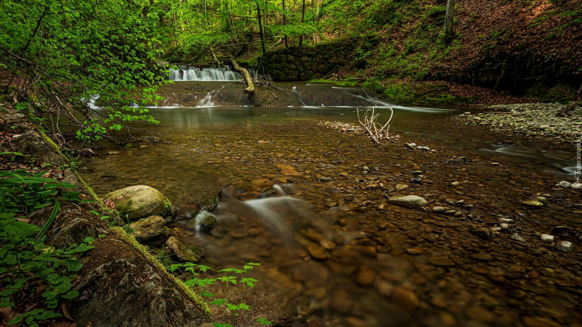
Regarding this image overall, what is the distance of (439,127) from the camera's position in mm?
8430

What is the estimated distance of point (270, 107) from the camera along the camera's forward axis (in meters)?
15.2

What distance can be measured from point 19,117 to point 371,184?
5343mm

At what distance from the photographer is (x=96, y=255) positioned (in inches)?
54.1

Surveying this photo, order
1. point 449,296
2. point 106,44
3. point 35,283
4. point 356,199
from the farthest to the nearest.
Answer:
point 106,44, point 356,199, point 449,296, point 35,283

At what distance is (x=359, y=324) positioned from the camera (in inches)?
73.4

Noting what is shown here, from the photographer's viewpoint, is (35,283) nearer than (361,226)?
Yes

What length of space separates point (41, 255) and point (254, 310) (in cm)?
141

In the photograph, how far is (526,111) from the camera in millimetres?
9961

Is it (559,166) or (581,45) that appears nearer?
(559,166)

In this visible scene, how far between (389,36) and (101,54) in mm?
21684

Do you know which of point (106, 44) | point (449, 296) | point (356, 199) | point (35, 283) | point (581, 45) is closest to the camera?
point (35, 283)

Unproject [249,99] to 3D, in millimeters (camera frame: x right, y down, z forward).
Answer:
(-2707, -4183, 15750)

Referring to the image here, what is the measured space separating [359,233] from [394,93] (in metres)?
15.2

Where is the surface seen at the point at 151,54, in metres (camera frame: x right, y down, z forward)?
(-2.30, -1.79, 3.99)

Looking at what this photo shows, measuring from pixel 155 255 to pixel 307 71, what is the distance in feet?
65.6

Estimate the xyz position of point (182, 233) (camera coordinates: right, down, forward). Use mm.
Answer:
(-1298, 842, 2896)

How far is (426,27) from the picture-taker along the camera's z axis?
18719mm

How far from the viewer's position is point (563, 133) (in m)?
6.83

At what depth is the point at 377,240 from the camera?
9.01 ft

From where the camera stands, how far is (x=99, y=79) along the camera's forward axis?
4.53 metres

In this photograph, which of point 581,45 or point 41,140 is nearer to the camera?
point 41,140

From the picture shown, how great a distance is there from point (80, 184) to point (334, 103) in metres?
15.1
